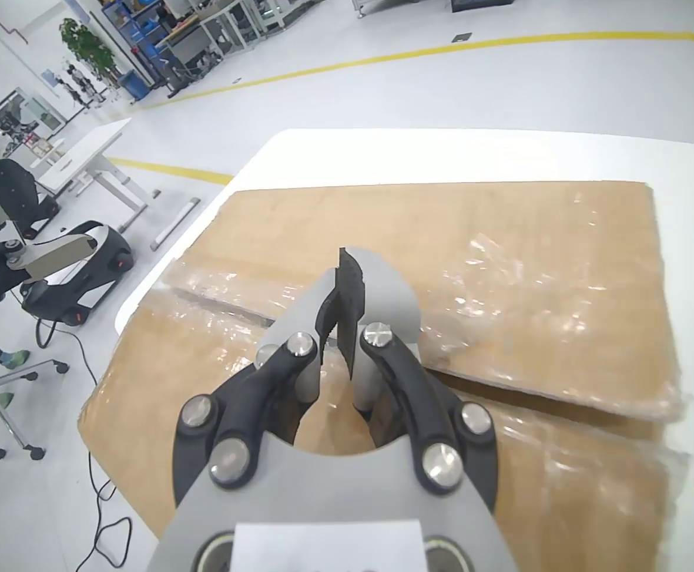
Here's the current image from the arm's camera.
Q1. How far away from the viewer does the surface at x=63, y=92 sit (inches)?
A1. Its depth is about 173.9 inches.

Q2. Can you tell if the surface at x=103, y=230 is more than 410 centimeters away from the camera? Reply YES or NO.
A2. NO

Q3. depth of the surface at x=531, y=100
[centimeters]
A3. About 123.7 centimeters.

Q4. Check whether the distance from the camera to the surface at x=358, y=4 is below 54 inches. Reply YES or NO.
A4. NO

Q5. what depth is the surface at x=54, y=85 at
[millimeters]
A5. Looks like 4280 millimeters.

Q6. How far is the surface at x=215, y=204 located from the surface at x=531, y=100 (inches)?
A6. Around 58.8 inches, point to point.

